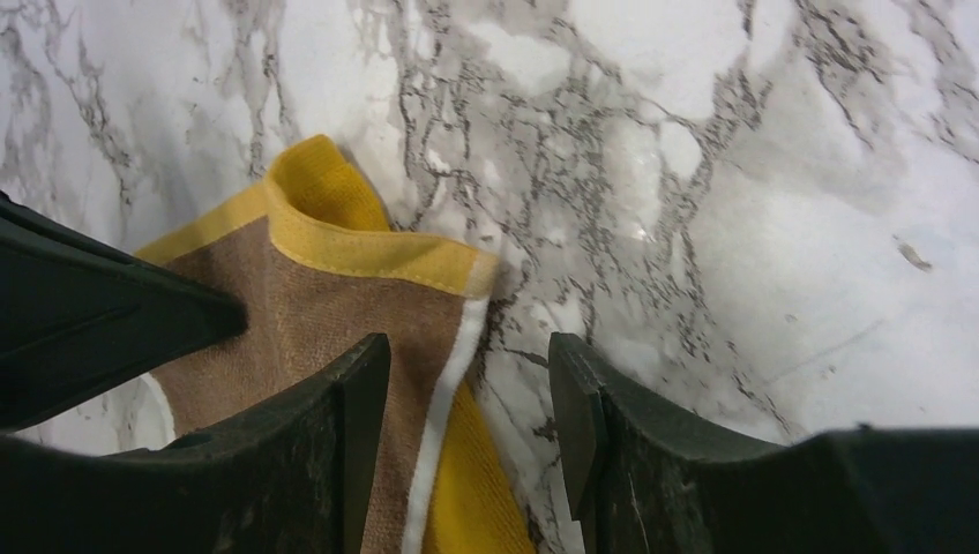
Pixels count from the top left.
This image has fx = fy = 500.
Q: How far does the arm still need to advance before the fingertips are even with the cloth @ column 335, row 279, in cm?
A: About 2.4 cm, forward only.
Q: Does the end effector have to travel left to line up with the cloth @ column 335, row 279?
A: Yes
